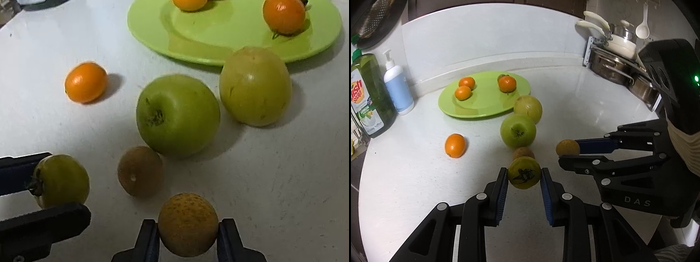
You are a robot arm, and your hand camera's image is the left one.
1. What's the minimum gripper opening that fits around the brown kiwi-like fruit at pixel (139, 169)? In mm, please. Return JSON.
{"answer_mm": 27}
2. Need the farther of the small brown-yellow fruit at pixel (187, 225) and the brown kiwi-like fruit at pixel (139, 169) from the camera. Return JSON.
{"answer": "brown kiwi-like fruit"}
